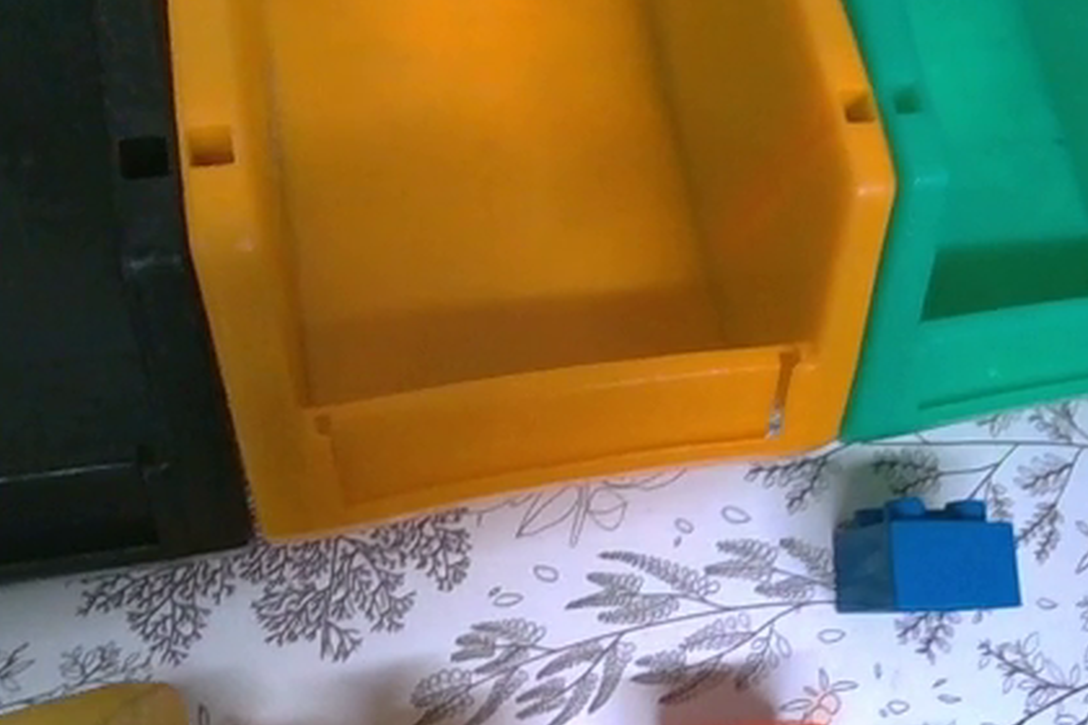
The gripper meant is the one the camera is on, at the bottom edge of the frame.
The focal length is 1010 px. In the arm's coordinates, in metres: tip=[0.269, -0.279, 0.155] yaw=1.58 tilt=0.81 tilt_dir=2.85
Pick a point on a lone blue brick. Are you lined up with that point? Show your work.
Lone blue brick: at (926, 560)
Where the gripper would land if it went straight down: (504, 700)
Error right in the image ~ 0.087 m
Error up in the image ~ 0.028 m
Image right, in the arm's axes = (cos(yaw), sin(yaw)) = (cos(1.58), sin(1.58)) = (-0.009, 1.000)
Image up, in the arm's axes = (-sin(yaw), cos(yaw)) = (-1.000, -0.009)
Move = error right * image right + error up * image up = 0.087 * (-0.009, 1.000) + 0.028 * (-1.000, -0.009) = (-0.029, 0.087) m
Target = tip + move = (0.269, -0.279) + (-0.029, 0.087) = (0.240, -0.192) m
Length of the move = sqrt((-0.029)**2 + 0.087**2) = 0.092 m
Lined up (within 0.02 m)? 0.092 >= 0.02, so no
